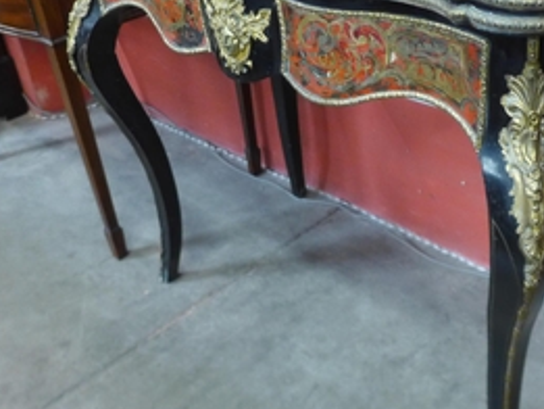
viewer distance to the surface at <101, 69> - 75.8 in
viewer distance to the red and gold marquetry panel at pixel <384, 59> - 55.0 in
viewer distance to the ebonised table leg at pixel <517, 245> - 52.8 in
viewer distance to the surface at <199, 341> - 81.0 in
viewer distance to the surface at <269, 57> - 60.2 in
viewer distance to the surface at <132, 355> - 79.7 in
